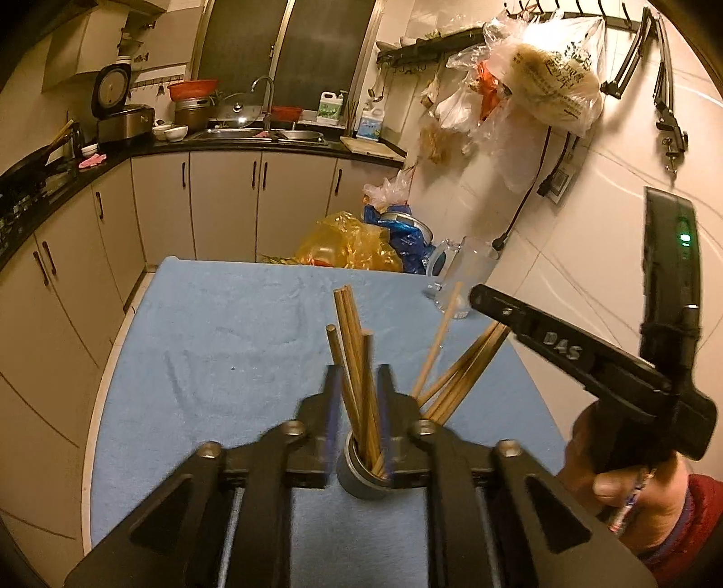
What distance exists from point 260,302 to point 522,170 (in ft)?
2.17

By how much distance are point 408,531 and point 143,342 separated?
0.43m

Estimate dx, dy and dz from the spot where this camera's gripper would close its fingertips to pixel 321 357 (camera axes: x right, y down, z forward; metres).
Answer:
(-0.054, 0.045, 0.264)

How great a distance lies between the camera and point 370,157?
123.8cm

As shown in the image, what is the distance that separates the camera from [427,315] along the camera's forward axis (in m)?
0.53

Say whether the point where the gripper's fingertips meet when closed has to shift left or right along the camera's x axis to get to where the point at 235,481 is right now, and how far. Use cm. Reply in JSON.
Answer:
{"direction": "left", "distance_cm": 3.7}

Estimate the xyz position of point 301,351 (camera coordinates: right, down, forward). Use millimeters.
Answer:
(-84, 72, 392)

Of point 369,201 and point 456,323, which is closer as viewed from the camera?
point 456,323

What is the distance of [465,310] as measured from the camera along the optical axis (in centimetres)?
54.4

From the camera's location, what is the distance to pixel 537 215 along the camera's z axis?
22.71 inches

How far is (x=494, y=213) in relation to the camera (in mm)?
734

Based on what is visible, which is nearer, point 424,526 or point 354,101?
point 424,526

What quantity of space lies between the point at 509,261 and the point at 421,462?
74.7 cm

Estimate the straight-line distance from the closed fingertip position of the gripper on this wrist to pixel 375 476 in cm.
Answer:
12.7

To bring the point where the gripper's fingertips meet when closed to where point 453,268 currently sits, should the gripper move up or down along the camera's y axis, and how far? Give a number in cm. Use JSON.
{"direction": "up", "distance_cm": 9.7}

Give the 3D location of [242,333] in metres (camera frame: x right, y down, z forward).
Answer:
(-0.174, 0.047, 0.387)

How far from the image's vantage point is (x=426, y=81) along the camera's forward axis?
3.248ft

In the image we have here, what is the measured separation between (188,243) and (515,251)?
153.7 centimetres

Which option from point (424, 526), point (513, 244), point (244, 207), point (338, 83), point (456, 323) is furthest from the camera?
point (338, 83)

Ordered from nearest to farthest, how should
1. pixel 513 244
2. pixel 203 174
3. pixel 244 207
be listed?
pixel 513 244 → pixel 203 174 → pixel 244 207

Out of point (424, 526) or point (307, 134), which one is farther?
point (307, 134)

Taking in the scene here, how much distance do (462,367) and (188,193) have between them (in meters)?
1.44

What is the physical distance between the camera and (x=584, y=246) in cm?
45.2

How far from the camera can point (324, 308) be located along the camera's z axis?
473 millimetres

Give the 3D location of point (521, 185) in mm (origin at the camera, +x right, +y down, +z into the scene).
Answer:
(405, -291, 568)

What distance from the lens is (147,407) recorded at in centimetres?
25.3

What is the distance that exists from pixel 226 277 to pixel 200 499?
47.6 centimetres
